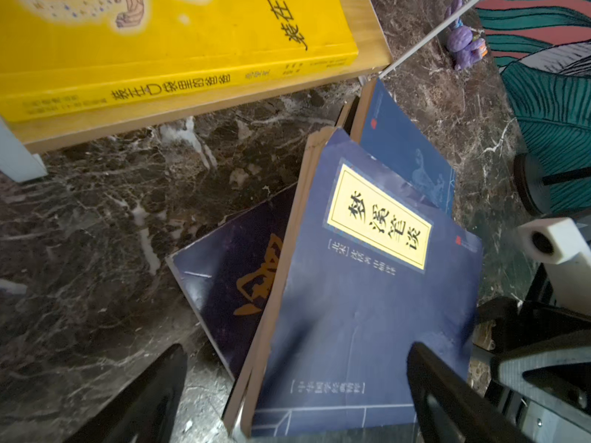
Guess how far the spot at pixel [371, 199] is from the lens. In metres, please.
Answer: ~0.14 m
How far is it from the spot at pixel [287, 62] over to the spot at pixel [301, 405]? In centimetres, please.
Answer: ~17 cm
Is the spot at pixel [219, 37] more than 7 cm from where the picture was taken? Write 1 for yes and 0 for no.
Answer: 1
